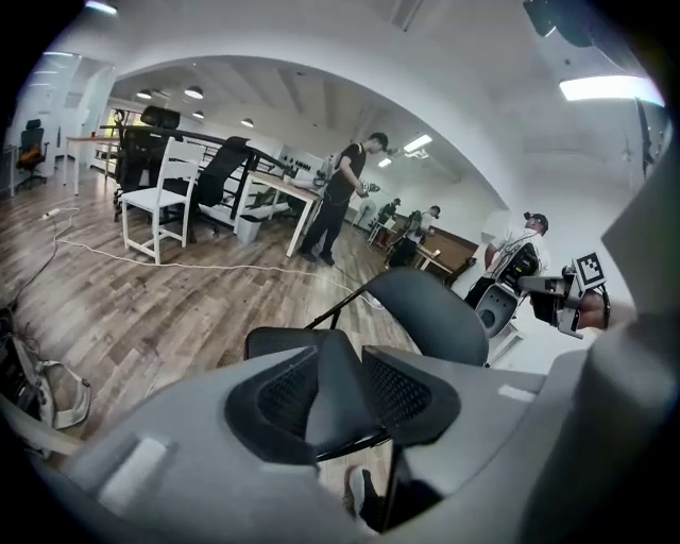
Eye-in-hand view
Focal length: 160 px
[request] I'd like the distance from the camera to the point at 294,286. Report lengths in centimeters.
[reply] Estimated at 144.6 cm.
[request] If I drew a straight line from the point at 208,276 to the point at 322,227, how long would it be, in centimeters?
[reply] Approximately 132.9 cm.
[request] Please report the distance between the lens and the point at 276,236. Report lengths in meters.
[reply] Roughly 2.278 m.
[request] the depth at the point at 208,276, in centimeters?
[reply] Its depth is about 100.3 cm.
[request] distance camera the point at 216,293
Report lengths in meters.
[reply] Roughly 0.925 m.
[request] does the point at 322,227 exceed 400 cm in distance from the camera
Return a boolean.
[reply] False
